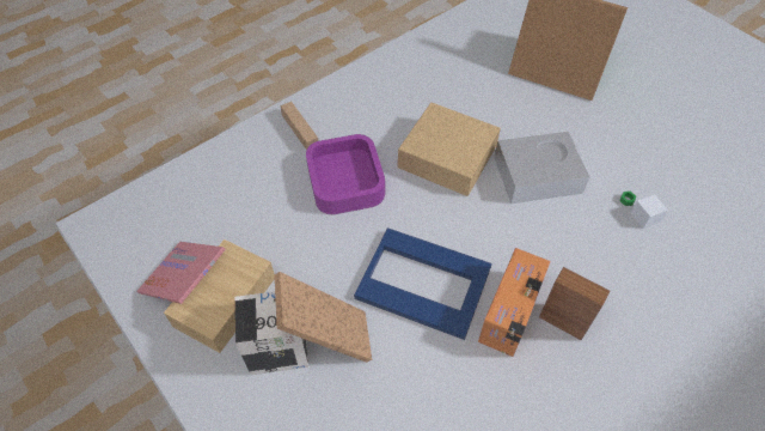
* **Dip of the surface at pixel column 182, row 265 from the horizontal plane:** 30°
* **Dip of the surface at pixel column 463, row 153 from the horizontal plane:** 0°
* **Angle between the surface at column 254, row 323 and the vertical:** 90°
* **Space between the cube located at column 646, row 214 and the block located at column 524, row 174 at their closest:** 6 cm
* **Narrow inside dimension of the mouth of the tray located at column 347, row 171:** 7 cm
